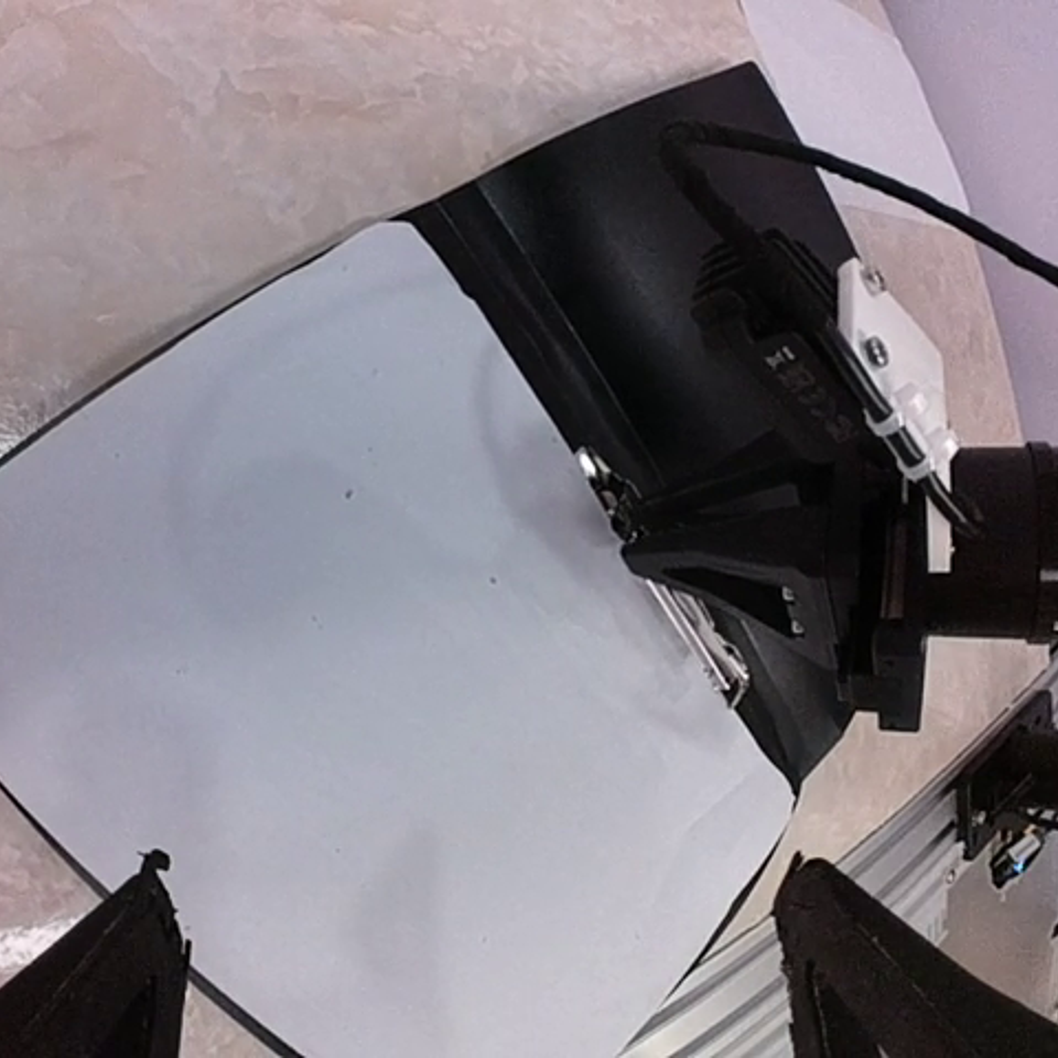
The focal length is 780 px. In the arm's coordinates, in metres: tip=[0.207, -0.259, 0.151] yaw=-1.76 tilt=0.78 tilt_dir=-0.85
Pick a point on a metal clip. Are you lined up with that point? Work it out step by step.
Metal clip: pixel (695, 631)
Going straight down, the gripper lands at: (236, 769)
Error right in the image: about 0.180 m
Error up in the image: about 0.035 m
Image right, in the arm's axes = (cos(yaw), sin(yaw)) = (cos(-1.76), sin(-1.76)) = (-0.188, -0.982)
Image up, in the arm's axes = (-sin(yaw), cos(yaw)) = (0.982, -0.188)
Move = error right * image right + error up * image up = 0.180 * (-0.188, -0.982) + 0.035 * (0.982, -0.188) = (0.001, -0.183) m
New position = tip + move = (0.207, -0.259) + (0.001, -0.183) = (0.208, -0.442) m
Length of the move = sqrt(0.001^2 + (-0.183)^2) = 0.183 m
Lined up (within 0.02 m)? 0.183 >= 0.02, so no
